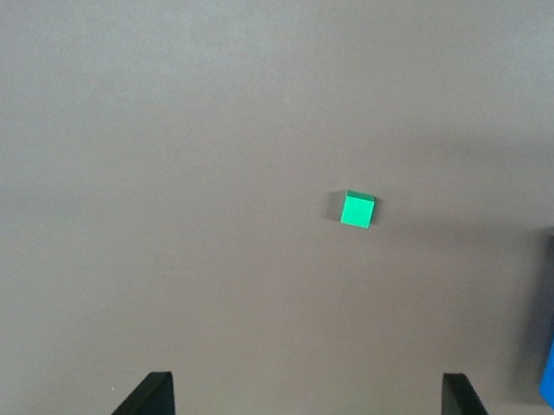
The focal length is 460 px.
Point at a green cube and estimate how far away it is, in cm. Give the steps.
Position in the image: (359, 202)
Edge pixels: (355, 224), (361, 193)
Apparent size = √((361 − 355)² + (224 − 193)²) = 32 px
True size ≈ 3.9 cm
Distance = focal length × true size / apparent size = 460 × 3.9 / 32 = 56.1 cm
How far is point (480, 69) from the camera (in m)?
0.53
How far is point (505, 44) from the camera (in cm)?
52.2
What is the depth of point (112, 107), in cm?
55.2
